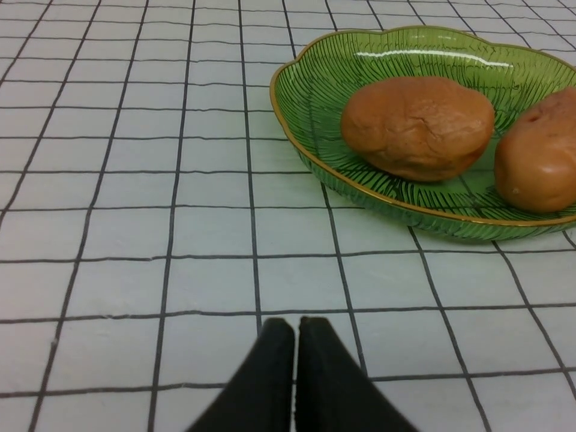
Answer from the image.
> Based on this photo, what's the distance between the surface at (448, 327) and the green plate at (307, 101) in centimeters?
21 cm
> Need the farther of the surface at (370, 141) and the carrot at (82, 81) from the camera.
I don't see a carrot.
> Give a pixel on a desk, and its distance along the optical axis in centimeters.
(79, 240), 31 cm
